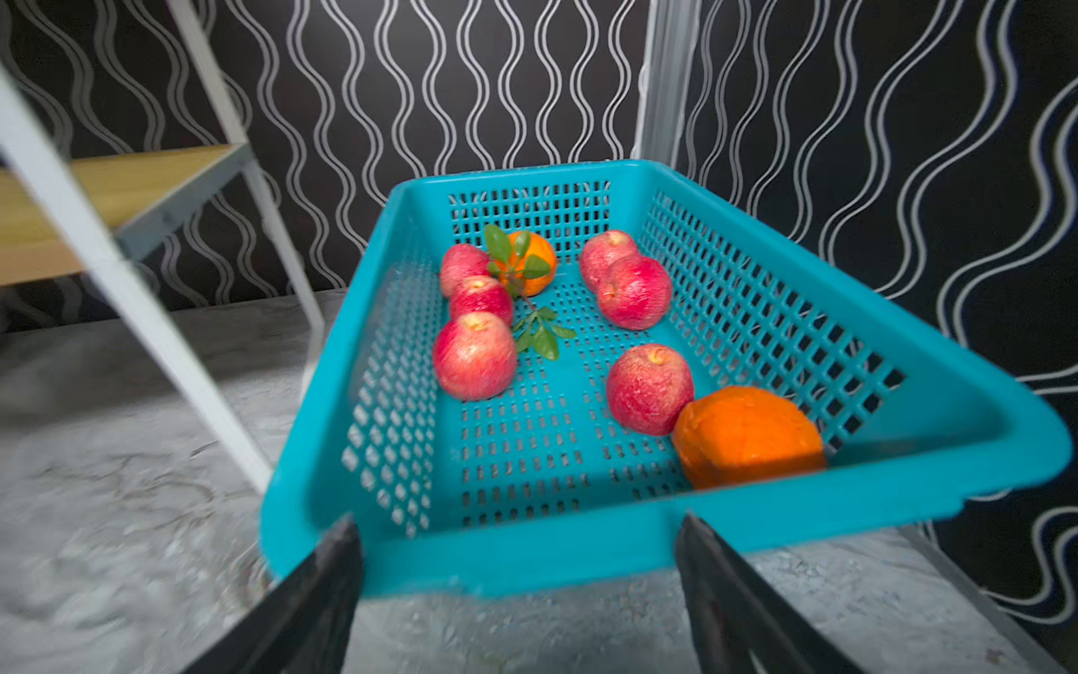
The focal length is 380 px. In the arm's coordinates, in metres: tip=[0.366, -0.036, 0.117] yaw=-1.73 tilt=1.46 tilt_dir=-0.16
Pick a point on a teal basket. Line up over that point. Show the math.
Teal basket: pixel (525, 542)
Where the gripper would land: (517, 568)
Offset right in the picture: about 0.002 m
Offset up in the picture: about 0.005 m
Picture right, in the arm's axes = (cos(yaw), sin(yaw)) = (cos(-1.73), sin(-1.73)) = (-0.159, -0.987)
Picture up, in the arm's axes = (-sin(yaw), cos(yaw)) = (0.987, -0.159)
Move = offset right * picture right + offset up * picture up = 0.002 * (-0.159, -0.987) + 0.005 * (0.987, -0.159) = (0.005, -0.003) m
New position = tip + move = (0.366, -0.036) + (0.005, -0.003) = (0.371, -0.039) m
Length of the move = sqrt(0.005^2 + (-0.003)^2) = 0.006 m
Lined up to begin with (within 0.02 m)? 0.006 < 0.02, so yes
